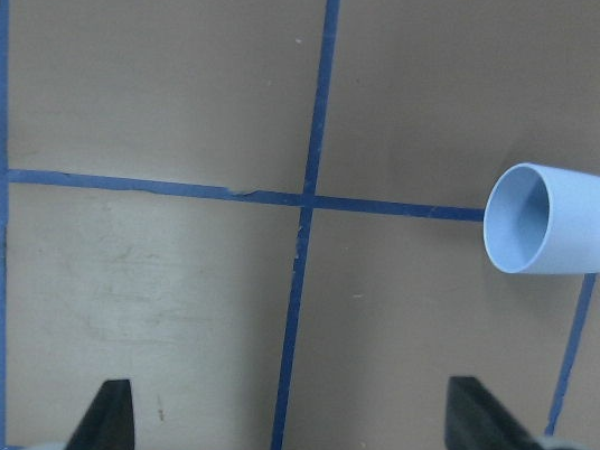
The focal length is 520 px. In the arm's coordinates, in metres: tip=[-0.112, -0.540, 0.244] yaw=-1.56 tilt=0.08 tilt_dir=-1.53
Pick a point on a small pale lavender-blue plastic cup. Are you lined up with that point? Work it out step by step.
Small pale lavender-blue plastic cup: at (536, 200)
Where the gripper would land: (245, 245)
Gap right in the picture: about 0.219 m
Gap up in the picture: about 0.033 m
Picture right, in the arm's axes = (cos(yaw), sin(yaw)) = (cos(-1.56), sin(-1.56)) = (0.011, -1.000)
Picture up, in the arm's axes = (-sin(yaw), cos(yaw)) = (1.000, 0.011)
Move = gap right * picture right + gap up * picture up = 0.219 * (0.011, -1.000) + 0.033 * (1.000, 0.011) = (0.035, -0.219) m
Target = tip + move = (-0.112, -0.540) + (0.035, -0.219) = (-0.077, -0.759) m
Distance to move = sqrt(0.035^2 + (-0.219)^2) = 0.222 m
Lined up (within 0.02 m)? 0.222 >= 0.02, so no
